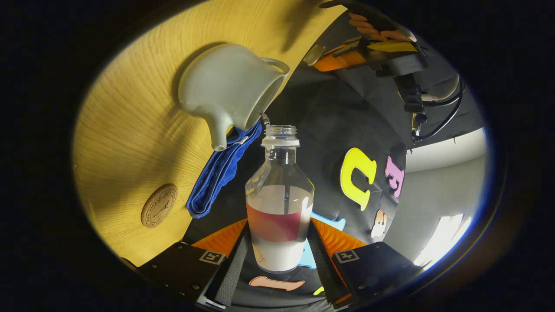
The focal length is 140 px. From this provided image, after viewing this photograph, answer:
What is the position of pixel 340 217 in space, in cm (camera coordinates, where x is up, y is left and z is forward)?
(-32.2, -30.4, 59.5)

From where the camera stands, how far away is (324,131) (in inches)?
26.58

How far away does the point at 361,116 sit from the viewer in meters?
0.831

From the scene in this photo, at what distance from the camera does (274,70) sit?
7.1 cm

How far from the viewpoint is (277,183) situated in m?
0.093

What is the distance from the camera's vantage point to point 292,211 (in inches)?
3.45

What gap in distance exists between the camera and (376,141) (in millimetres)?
834

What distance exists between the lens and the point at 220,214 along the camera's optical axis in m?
0.444

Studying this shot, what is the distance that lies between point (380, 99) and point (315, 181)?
2.869ft

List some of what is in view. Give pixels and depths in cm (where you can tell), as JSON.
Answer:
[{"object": "teapot", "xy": [225, 87], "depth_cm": 6.4}, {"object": "water bottle", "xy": [279, 203]}, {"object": "bench", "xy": [125, 143]}]

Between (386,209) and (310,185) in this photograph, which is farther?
(386,209)

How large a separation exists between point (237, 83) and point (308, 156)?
0.565 m

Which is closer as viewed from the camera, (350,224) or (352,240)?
(352,240)

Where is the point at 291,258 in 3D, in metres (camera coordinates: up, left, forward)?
(-0.107, -0.012, 0.103)

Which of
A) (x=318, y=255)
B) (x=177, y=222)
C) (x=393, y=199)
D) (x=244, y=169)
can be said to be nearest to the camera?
(x=318, y=255)

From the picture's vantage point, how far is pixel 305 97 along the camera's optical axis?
0.704 m

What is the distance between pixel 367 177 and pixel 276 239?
2.668 feet

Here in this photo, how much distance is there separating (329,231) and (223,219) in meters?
0.455
